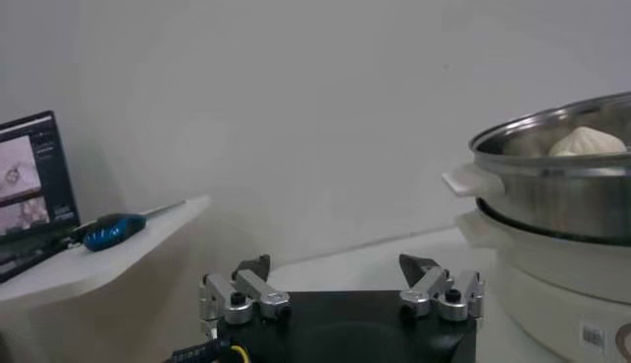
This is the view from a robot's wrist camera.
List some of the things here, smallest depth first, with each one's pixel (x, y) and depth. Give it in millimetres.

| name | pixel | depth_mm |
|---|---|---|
| white electric cooker | [573, 298] | 290 |
| metal steamer pot | [513, 179] | 302 |
| white steamed bun | [584, 140] | 385 |
| black laptop | [38, 210] | 684 |

